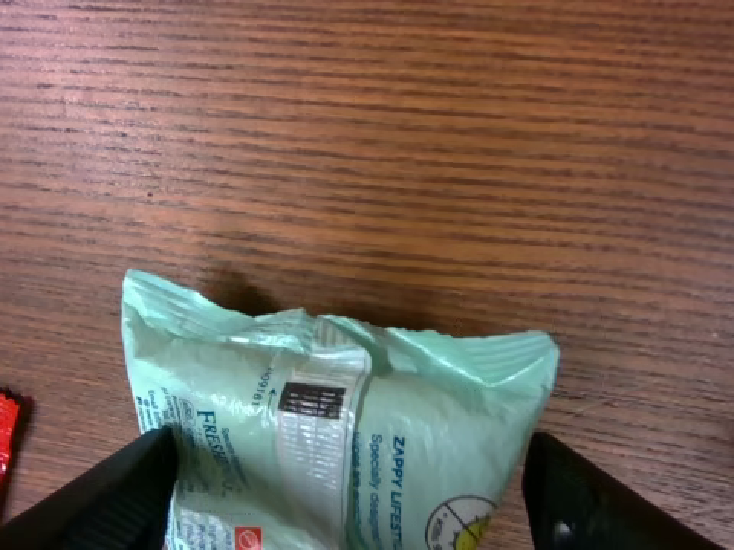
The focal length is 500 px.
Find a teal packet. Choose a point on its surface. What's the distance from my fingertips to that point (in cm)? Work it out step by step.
Where the fingertips would meet: at (349, 455), depth ≈ 9.5 cm
Teal packet: at (352, 422), depth ≈ 7.8 cm
Forward = object depth - fingertip depth = 7.8 - 9.5 = -1.7 cm
Right of the fingertips ≈ 0.1 cm
Down from the fingertips ≈ -1.1 cm
Total distance = √(forward² + right² + down²) = √((-1.7)² + 0.1² + (-1.1)²) = 2.0 cm
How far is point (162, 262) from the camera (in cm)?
11.4
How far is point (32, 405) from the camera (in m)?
0.126
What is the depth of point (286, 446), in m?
0.081
